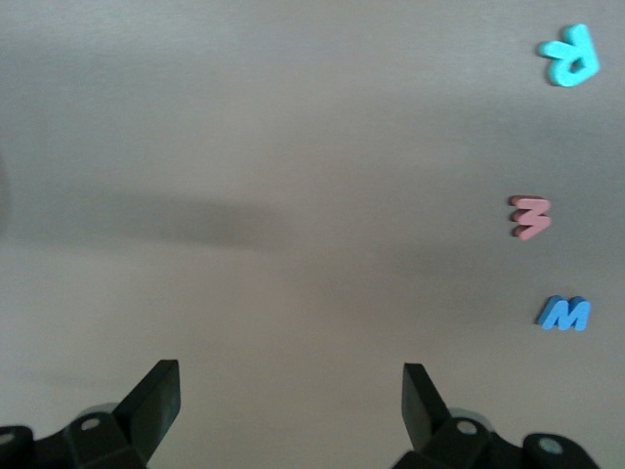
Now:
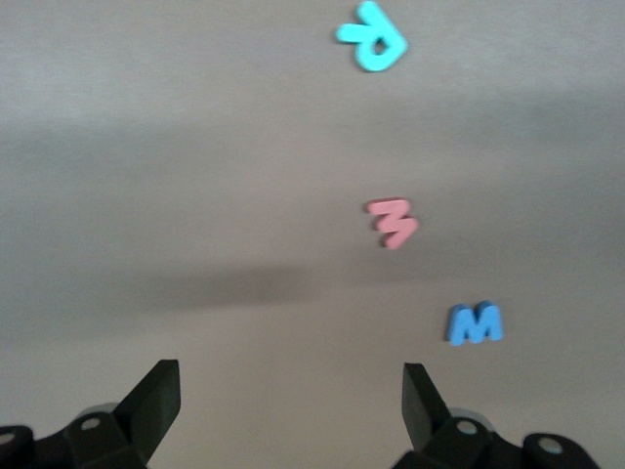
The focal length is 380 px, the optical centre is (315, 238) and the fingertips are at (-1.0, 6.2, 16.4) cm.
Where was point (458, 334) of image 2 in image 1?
[549, 320]
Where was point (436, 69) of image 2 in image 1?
[610, 93]
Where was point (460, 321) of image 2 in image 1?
[554, 310]
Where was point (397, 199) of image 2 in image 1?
[542, 199]
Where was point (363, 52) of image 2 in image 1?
[559, 67]
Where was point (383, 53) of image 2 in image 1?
[576, 72]
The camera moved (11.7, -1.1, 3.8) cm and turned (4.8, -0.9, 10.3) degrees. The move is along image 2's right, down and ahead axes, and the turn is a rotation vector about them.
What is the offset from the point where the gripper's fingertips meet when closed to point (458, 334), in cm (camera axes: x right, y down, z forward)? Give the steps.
In image 1: (549, 320)
Lens distortion: small
Corrected for the turn = (549, 320) rotated by (-4.8, 0.9, -10.3) degrees = (576, 309)
Parallax in x = 576 - 458 = 118 px
Pixels from centre = 576 - 315 = 261 px
Depth = (focal length × move right - pixels from centre × move ahead) / parallax = (380 × 11.7 - 261 × 3.8) / 118 = (4446 - 991.8) / 118 = 3454.2 / 118 = 29.3 cm
Right of the camera = (x - centre x) × depth / focal length = (458 - 315) × 29.3 / 380 = 11.0 cm
Down from the camera = (y - centre y) × depth / focal length = (334 - 238) × 29.3 / 380 = 7.4 cm
From the fingertips = (right, down, depth) - fingertips = (11.0, 7.4, 29.3) - (-1.0, 6.2, 16.4) = (12.0, 1.2, 12.9) cm
Is that point where the fingertips would close? no
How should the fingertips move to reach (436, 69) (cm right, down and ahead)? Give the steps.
In image 1: (610, 93)
Lens distortion: small
Corrected for the turn = (610, 93) rotated by (-4.8, 0.9, -10.3) degrees = (582, 78)
Parallax in x = 582 - 436 = 146 px
Pixels from centre = 582 - 315 = 267 px
Depth = (focal length × move right - pixels from centre × move ahead) / parallax = (380 × 11.7 - 267 × 3.8) / 146 = (4446 - 1014.6) / 146 = 3431.4 / 146 = 23.5 cm
Right of the camera = (x - centre x) × depth / focal length = (436 - 315) × 23.5 / 380 = 7.5 cm
Down from the camera = (y - centre y) × depth / focal length = (69 - 238) × 23.5 / 380 = -10.5 cm
From the fingertips = (right, down, depth) - fingertips = (7.5, -10.5, 23.5) - (-1.0, 6.2, 16.4) = (8.5, -16.7, 7.1) cm
Is that point where the fingertips would close? no
